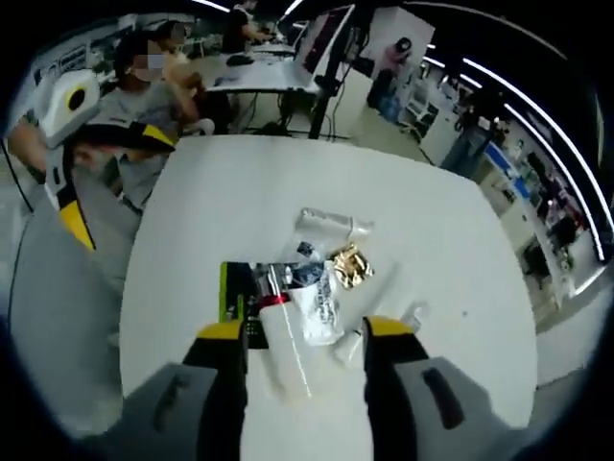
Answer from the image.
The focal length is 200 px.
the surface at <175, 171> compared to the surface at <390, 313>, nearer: The surface at <390, 313>
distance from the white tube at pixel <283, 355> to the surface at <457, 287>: 36.4 cm
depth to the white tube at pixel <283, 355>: 21.0 cm
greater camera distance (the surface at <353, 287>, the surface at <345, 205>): The surface at <345, 205>
